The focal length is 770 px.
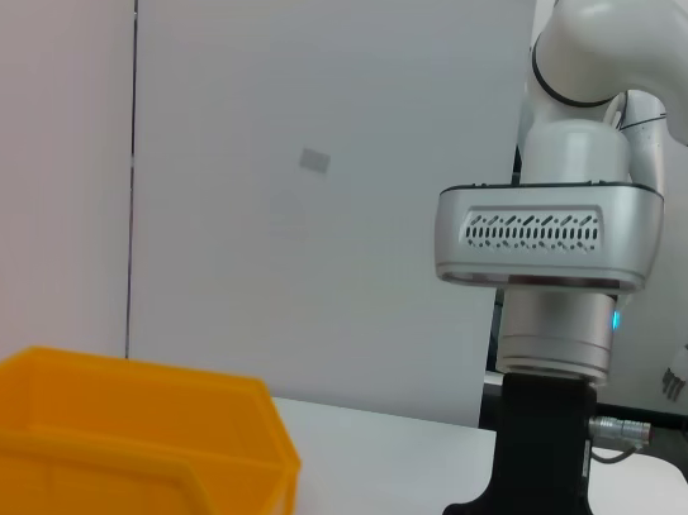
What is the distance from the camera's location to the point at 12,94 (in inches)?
24.92

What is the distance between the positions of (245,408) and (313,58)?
1.265ft

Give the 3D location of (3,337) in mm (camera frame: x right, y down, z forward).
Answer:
(-290, 68, 660)

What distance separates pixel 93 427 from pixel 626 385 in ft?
8.615

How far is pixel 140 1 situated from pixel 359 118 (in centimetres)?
25.0

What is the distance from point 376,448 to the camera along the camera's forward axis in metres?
0.738

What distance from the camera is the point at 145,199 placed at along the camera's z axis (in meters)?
0.836

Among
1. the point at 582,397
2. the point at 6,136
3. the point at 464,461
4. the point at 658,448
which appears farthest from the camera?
the point at 658,448

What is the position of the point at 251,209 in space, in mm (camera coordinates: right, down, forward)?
(-98, -51, 823)

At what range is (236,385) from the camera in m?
0.553

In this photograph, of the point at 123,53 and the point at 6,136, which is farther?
the point at 123,53

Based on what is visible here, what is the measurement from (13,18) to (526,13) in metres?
0.454

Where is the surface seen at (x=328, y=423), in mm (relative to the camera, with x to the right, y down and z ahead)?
(-16, 171, 789)

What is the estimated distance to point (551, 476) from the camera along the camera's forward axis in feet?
1.310

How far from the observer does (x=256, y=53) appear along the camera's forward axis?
78.8cm

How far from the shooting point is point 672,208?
2690 mm

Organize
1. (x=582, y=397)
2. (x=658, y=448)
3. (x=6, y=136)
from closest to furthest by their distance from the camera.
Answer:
(x=582, y=397), (x=6, y=136), (x=658, y=448)

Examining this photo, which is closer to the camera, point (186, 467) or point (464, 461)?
point (186, 467)

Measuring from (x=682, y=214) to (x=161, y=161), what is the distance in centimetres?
230.2

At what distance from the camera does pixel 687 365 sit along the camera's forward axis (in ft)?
7.766

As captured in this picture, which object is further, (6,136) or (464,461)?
(464,461)

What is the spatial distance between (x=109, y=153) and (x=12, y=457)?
0.408 meters

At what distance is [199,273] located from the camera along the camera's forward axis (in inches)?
33.28
